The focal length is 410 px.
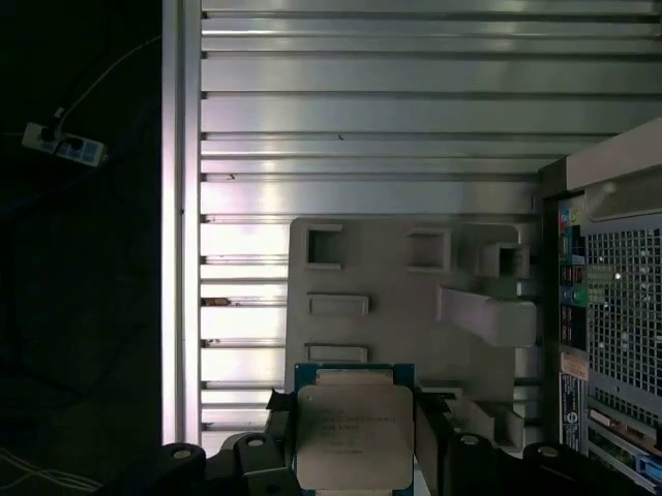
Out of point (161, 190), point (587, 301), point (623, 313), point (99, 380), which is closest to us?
point (623, 313)

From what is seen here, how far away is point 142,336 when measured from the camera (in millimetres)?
1178

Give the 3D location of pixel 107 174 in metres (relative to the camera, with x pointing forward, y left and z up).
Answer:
(1.181, 0.645, 0.232)

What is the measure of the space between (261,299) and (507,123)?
0.959 ft

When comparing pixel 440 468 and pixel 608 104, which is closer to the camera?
pixel 440 468

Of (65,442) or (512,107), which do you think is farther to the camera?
(65,442)

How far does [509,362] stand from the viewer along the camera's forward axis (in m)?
0.388

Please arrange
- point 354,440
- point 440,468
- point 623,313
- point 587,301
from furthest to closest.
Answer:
point 587,301
point 623,313
point 354,440
point 440,468

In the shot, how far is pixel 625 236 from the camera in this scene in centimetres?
29.4

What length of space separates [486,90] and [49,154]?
1254 millimetres

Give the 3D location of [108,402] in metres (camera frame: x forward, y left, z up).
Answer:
(1.180, 0.643, -0.432)

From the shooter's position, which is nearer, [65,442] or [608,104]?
[608,104]

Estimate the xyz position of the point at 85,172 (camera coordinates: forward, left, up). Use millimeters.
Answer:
(1180, 709, 238)

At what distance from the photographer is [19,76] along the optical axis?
1.190 metres

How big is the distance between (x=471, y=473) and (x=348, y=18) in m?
0.410

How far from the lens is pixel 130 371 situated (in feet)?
3.866

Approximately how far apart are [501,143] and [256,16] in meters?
0.268

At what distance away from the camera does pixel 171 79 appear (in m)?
0.388

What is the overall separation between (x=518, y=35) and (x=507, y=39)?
1.2cm

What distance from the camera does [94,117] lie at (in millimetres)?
1183

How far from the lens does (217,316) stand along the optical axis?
38.9cm

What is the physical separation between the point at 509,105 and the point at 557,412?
0.295 m

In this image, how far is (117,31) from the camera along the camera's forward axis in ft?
3.900
